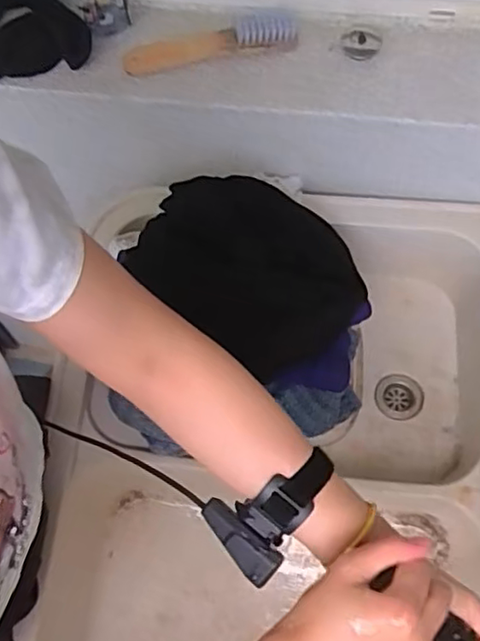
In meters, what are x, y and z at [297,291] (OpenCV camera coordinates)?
(0.062, -0.031, 0.683)

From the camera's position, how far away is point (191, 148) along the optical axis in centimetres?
80.2

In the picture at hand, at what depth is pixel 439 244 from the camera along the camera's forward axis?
82.6cm

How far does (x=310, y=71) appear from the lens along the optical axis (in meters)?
0.749

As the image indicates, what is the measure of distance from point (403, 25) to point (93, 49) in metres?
0.369

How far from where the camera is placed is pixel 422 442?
820 millimetres

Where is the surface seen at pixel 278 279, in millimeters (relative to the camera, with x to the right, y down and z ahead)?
(42, -44, 684)

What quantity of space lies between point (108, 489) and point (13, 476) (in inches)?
19.06

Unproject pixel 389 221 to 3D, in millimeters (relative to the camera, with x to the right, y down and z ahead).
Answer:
(193, -127, 823)

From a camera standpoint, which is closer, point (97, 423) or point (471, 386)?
point (97, 423)

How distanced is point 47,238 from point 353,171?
1.778ft

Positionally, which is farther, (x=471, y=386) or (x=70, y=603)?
(x=471, y=386)

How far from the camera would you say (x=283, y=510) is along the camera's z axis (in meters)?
0.435

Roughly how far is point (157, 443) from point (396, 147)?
44.3 centimetres

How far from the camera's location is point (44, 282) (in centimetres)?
33.4

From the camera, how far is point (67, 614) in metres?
0.806

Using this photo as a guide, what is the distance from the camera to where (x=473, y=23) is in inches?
29.34

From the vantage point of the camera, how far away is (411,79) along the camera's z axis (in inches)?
29.17

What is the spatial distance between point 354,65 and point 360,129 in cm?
8.4

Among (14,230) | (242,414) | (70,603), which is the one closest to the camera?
(14,230)

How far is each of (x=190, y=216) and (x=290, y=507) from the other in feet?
1.216

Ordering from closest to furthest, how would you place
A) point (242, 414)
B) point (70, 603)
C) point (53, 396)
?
point (242, 414)
point (53, 396)
point (70, 603)

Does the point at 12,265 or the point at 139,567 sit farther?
the point at 139,567
